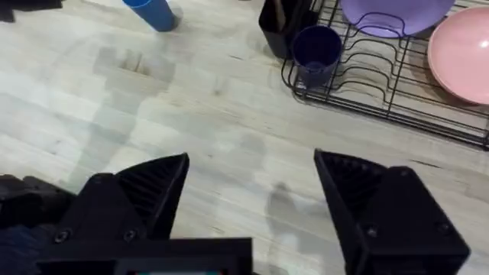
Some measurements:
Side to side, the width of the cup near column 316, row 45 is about 0.078 m.
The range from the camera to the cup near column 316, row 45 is 0.481 m.
